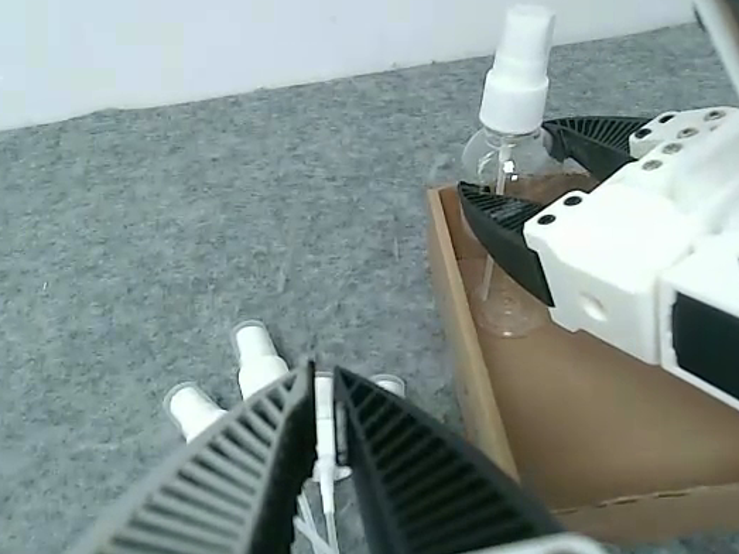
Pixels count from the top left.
Estimate how far from the lens the desk at pixel (105,243) is.

About 38.5 cm from the camera.

How far from the camera would you say point (485,199) is?

Point (485,199) sits about 24.5 cm away.

Which object has the greater depth, point (729,207) or point (320,541)?

Point (320,541).

